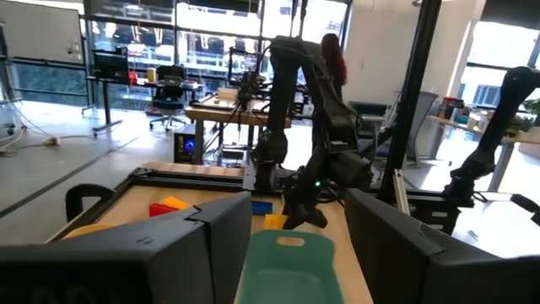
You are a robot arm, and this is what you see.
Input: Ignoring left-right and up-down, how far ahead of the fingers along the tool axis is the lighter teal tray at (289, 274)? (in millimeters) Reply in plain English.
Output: Something like 276 mm.
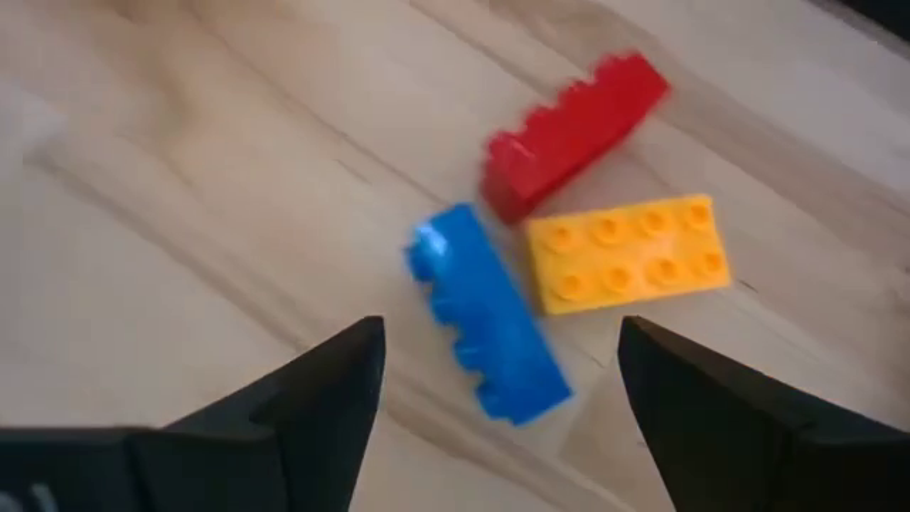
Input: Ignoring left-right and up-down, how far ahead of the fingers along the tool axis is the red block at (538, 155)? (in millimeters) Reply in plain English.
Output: Something like 58 mm.
